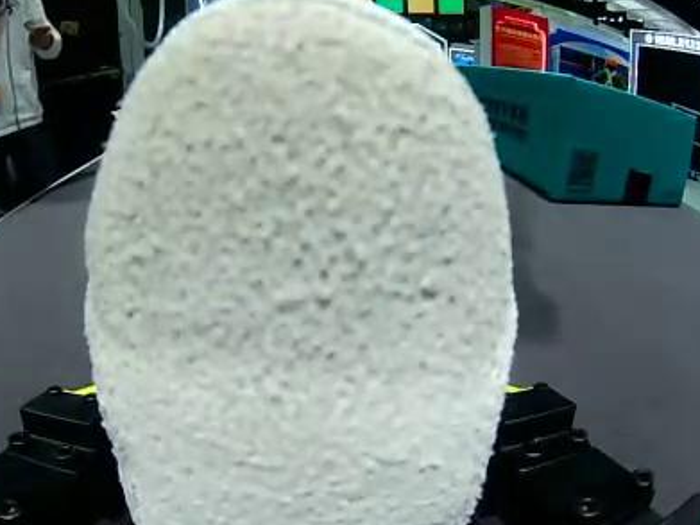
Is the spot at pixel (466, 391) nearer than 0.03 m to the camera or not? (yes/no)
no
What distance is there between the spot at pixel (344, 135) and the spot at pixel (217, 430) (m)? Digits only.
0.045
What depth would a depth sensor at the camera report for the spot at pixel (217, 430) (m)? Digits only.
0.048
How far back from the lens is the spot at pixel (344, 135) (m)? Digits only.
0.048
please estimate depth for the spot at pixel (51, 237)
Answer in m. Digits only.
0.258
